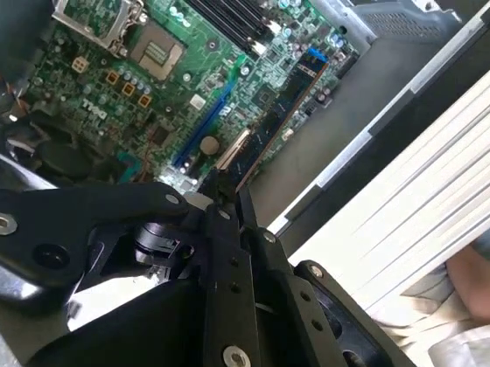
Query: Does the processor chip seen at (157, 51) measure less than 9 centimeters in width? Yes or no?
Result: Yes.
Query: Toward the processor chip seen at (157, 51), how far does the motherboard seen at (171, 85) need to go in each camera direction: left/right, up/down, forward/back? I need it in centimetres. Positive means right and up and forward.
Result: [-1.1, 2.6, -1.5]
